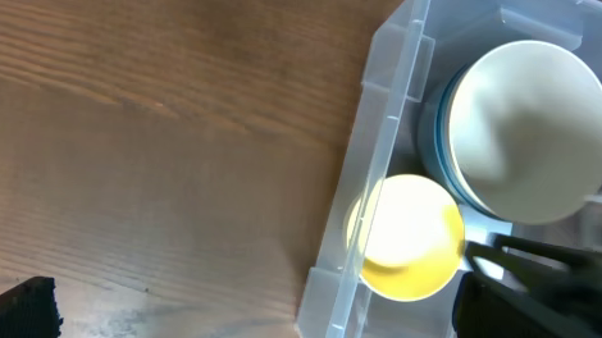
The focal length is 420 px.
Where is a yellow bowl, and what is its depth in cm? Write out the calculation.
Position in the image: (414, 243)
Endpoints: (400, 300), (424, 178)
Size in pixels = √((424 − 400)² + (300 − 178)²) = 124 px
True size ≈ 12.1 cm
Depth = focal length × true size / size in pixels = 420 × 12.1 / 124 = 41.0 cm
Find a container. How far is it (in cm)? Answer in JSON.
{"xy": [479, 5], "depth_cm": 38.6}
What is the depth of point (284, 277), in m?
0.44
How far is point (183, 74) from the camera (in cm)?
43.2
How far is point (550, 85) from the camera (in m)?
0.40
